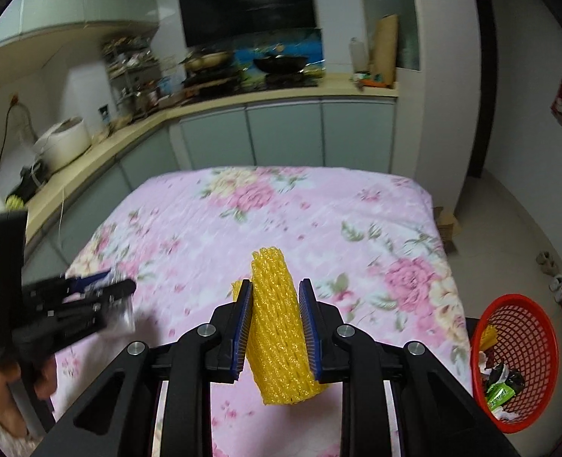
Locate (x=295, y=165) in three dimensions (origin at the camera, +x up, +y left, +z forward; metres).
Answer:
(0.339, -0.077, 1.218)

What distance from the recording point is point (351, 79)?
1248mm

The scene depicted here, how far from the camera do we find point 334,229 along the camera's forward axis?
337 millimetres

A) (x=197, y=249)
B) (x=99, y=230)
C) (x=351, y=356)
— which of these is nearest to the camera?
(x=351, y=356)

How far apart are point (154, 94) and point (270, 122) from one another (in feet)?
2.802

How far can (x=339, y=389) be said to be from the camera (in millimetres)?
173

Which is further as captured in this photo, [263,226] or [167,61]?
[167,61]

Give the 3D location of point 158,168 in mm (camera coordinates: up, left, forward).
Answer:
(300, 611, 1027)

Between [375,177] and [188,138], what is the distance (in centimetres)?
104.4

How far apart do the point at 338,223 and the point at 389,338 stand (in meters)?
0.187

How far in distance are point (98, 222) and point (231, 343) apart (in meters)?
0.836

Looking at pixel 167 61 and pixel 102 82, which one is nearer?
pixel 102 82

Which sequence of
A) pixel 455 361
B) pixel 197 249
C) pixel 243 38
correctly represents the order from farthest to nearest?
pixel 243 38 > pixel 197 249 > pixel 455 361

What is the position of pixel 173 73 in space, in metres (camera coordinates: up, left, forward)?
(1.133, 0.778, 1.293)

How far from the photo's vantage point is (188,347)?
0.062 metres

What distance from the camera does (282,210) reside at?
384 mm

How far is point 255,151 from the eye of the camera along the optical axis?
3.846ft

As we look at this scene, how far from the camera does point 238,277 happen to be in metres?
0.292

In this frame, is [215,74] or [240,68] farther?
[240,68]

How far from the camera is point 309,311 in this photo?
0.086 m

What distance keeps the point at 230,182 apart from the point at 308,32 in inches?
55.25

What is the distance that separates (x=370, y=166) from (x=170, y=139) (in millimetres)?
1116

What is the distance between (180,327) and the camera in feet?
0.789
